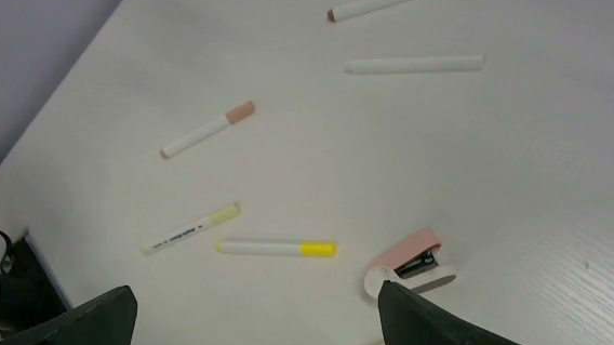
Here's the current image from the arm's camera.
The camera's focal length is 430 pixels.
**Question:** Seen through the front of a slide of this image, which side holds the pink-capped pen at <207, 130>, left or right?
(A) left
(B) right
**Answer:** A

**Question:** For the pale pen at <191, 229> to come early in a sideways sweep across the picture, which side should the sweep start on, right or left?
(A) left
(B) right
**Answer:** A

